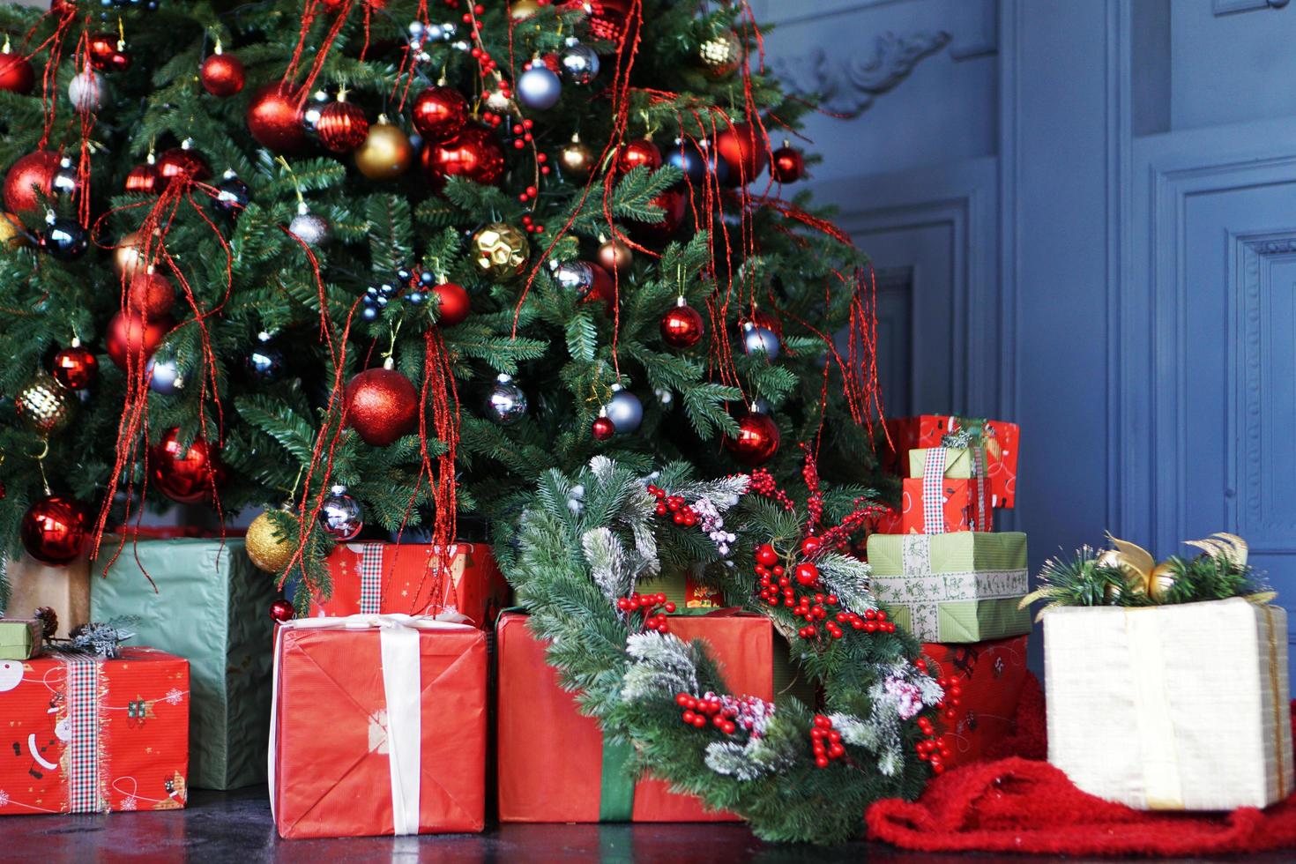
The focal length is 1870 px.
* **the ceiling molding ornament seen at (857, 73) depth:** 2.98 m.
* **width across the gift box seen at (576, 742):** 0.30 m.
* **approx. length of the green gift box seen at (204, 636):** 0.29 m.
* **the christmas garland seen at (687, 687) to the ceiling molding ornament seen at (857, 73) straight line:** 1.45 m.
